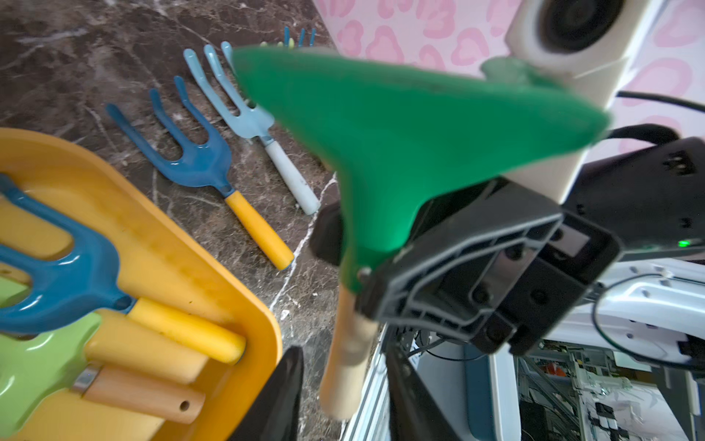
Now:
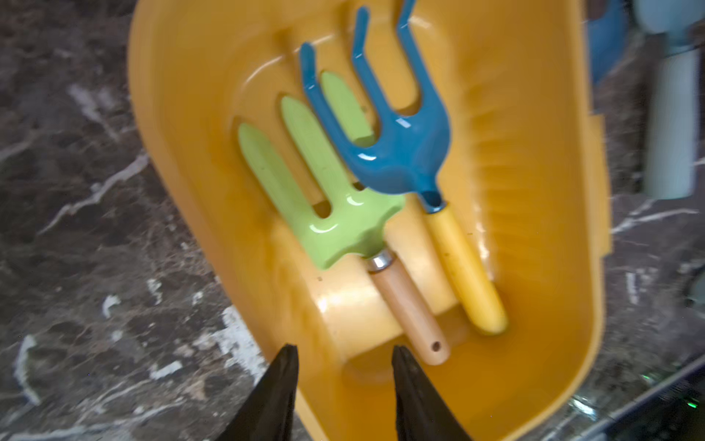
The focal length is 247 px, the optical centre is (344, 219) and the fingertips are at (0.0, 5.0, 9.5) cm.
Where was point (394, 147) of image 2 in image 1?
[62, 284]
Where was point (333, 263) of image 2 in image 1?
[27, 418]
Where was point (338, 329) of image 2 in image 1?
out of view
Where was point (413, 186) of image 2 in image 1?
[102, 302]
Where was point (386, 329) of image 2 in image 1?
[146, 425]
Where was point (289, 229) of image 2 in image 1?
out of view
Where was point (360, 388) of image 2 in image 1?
out of view
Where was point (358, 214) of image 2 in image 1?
[47, 355]
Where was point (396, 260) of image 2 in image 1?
[107, 368]
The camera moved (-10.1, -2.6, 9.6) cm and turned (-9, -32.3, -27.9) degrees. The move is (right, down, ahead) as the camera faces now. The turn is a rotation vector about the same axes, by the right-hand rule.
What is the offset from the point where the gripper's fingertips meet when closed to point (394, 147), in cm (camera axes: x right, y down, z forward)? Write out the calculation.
In image 1: (62, 284)
Lens distortion: small
Without the rotation = (62, 284) rotated by (9, 32.3, 27.9) degrees = (276, 162)
Shift in x = 276 − 394 = -118 px
Pixels from centre = 276 − 344 = -68 px
Depth = (focal length × move right − pixels from centre × move ahead) / shift = (247 × (-10.1) − (-68) × 9.6) / (-118) = (-2494.7 − (-652.8)) / (-118) = -1841.9 / (-118) = 15.6 cm
Right of the camera ≈ 3.2 cm
Down from the camera ≈ -4.3 cm
From the fingertips = (right, down, depth) − fingertips = (3.2, -4.3, 15.6) − (0.0, 5.0, 9.5) = (3.2, -9.3, 6.1) cm
Is that point where the fingertips would close? no
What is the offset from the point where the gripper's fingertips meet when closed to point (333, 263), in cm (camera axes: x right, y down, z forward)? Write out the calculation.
In image 1: (27, 418)
Lens distortion: small
Without the rotation = (27, 418) rotated by (9, 32.3, 27.9) degrees = (237, 230)
Shift in x = 237 − 333 = -96 px
Pixels from centre = 237 − 344 = -107 px
Depth = (focal length × move right − pixels from centre × move ahead) / shift = (247 × (-10.1) − (-107) × 9.6) / (-96) = (-2494.7 − (-1027.2)) / (-96) = -1467.5 / (-96) = 15.3 cm
Right of the camera ≈ -0.7 cm
Down from the camera ≈ 2.5 cm
From the fingertips = (right, down, depth) − fingertips = (-0.7, 2.5, 15.3) − (0.0, 5.0, 9.5) = (-0.7, -2.5, 5.8) cm
Is that point where the fingertips would close? no
